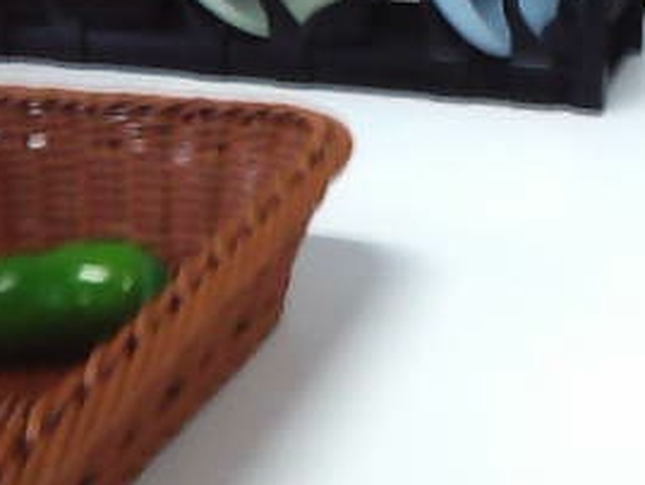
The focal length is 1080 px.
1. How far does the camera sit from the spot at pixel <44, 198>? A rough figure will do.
44 cm or so.
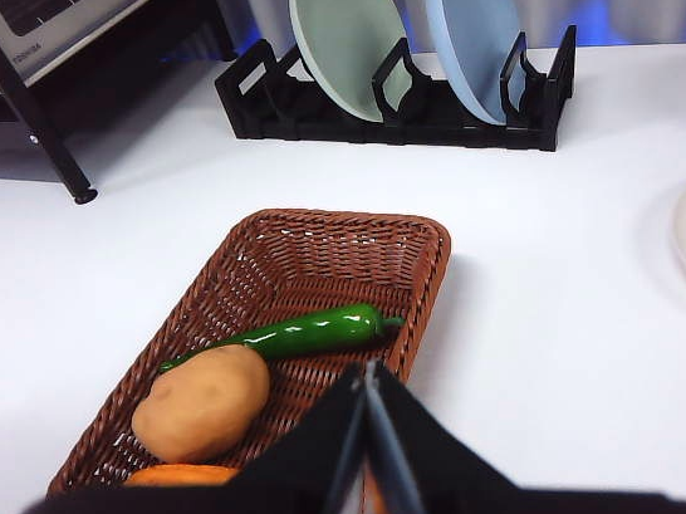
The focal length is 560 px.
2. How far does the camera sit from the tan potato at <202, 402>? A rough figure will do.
36 cm or so.
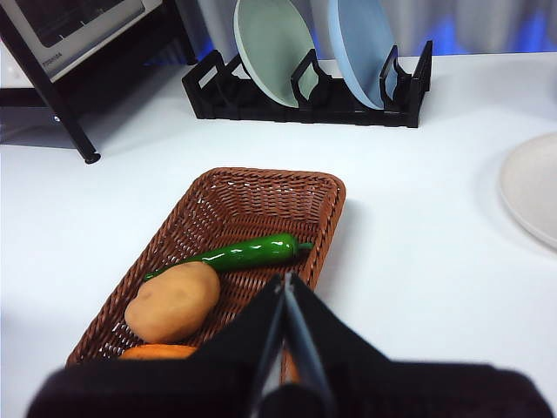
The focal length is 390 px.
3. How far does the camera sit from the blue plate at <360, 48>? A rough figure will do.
59 cm or so.
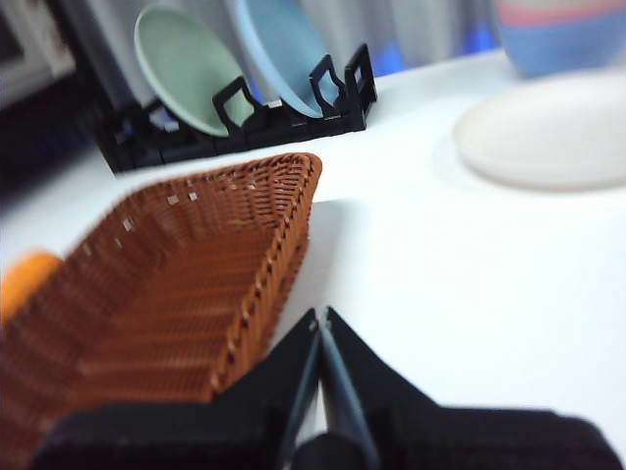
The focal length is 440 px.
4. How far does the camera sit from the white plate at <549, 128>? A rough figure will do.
41 cm or so.
